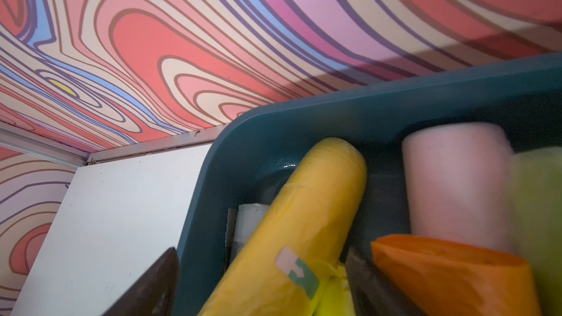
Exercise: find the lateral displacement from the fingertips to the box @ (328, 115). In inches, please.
2 in to the right.
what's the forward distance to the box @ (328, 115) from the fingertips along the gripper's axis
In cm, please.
7 cm.
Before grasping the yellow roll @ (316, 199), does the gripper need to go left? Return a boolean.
False
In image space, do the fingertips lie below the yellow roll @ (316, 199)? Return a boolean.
True.
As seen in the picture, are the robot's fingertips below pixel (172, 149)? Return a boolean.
True.
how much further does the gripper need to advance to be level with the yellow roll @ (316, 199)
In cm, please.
4 cm.
